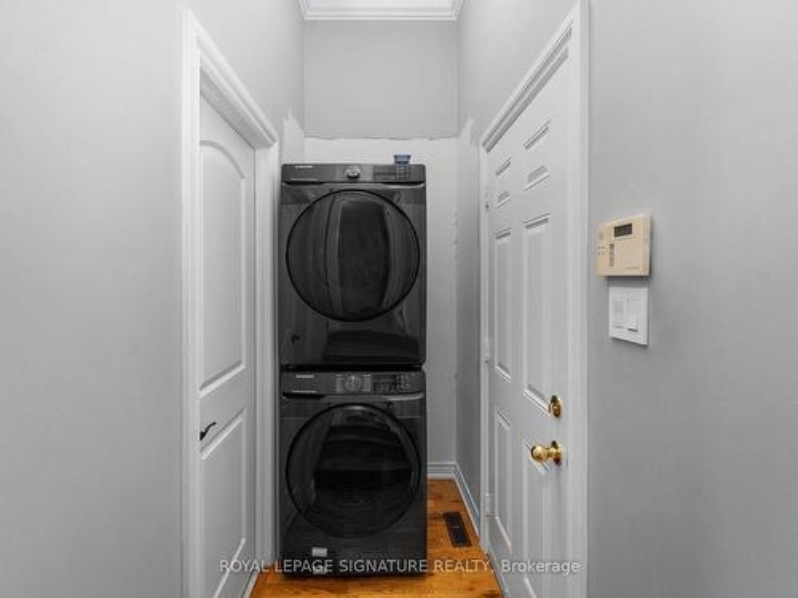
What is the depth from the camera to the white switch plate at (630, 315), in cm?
99.0
